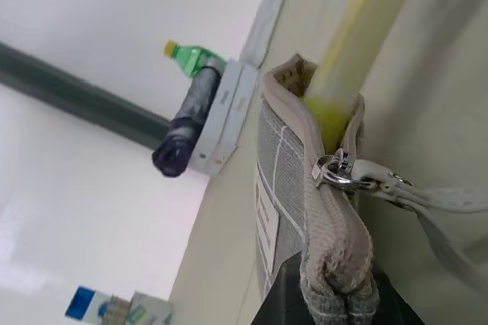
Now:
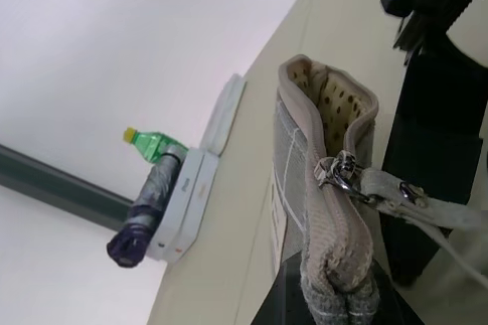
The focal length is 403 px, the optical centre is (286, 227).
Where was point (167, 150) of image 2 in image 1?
[207, 63]
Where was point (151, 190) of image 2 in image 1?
[192, 103]
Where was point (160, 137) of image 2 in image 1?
[200, 51]
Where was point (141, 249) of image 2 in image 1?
[183, 159]
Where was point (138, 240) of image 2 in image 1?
[180, 151]
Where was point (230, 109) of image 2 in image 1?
[270, 18]
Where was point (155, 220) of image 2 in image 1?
[196, 133]
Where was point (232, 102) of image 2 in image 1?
[272, 10]
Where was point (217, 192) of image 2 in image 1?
[256, 104]
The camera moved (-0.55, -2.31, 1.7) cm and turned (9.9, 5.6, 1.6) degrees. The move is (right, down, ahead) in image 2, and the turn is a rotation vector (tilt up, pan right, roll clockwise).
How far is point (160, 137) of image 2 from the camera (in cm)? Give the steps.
Same point in image 1: (200, 51)
Lens distortion: small
With the camera's turn undone = (200, 51) rotated by (-9.9, -5.6, -1.6) degrees = (160, 128)
Disparity in y = 128 - 137 = -9 px, too small to triangulate
Estimated depth: about 69.9 cm
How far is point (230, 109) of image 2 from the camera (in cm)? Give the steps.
Same point in image 1: (270, 18)
Lens distortion: small
With the camera's turn undone = (270, 18) rotated by (-9.9, -5.6, -1.6) degrees = (228, 99)
Disparity in y = 99 - 109 = -10 px
Pixels from centre = 99 - 227 = -128 px
Depth = (focal length * move down - pixels from centre * move ahead) / disparity = (403 * (-2.31) - (-128) * 1.7) / (-10) = (-930.93 - (-217.6)) / (-10) = -713.33 / (-10) = 71.3 cm
